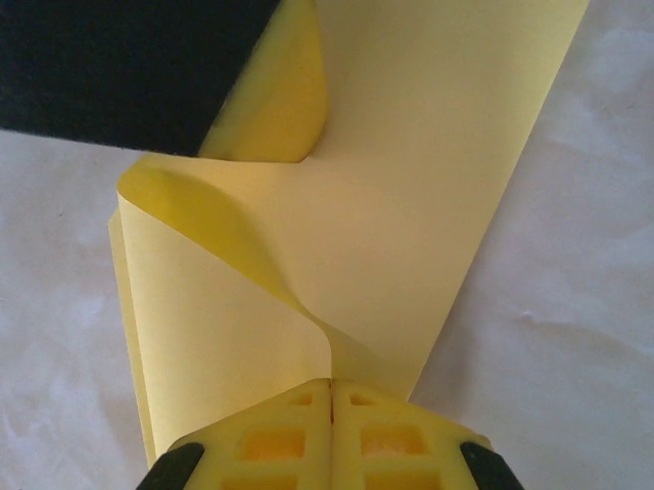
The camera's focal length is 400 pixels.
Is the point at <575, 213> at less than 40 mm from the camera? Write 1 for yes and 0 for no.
0
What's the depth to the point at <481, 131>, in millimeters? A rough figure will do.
93 mm.
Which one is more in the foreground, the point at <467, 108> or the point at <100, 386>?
The point at <467, 108>.
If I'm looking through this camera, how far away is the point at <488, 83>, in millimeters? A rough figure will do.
94 mm.
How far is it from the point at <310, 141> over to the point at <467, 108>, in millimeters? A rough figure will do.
38 mm.
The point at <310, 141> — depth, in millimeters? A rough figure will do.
100 mm.
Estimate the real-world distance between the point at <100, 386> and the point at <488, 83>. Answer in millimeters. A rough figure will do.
135 mm.
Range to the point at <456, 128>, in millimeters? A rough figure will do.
95 mm.
